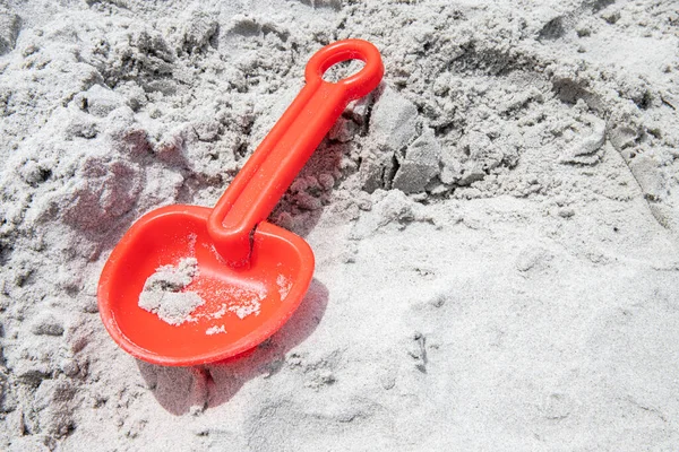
the shovel handle maximum length - 14.3 centimeters
the toy sand shovel @ (233, 236) length - 21.5 centimeters
the toy sand shovel @ (233, 236) camera distance - 41.0 centimeters
distance camera to the shovel handle - 42.8 centimeters
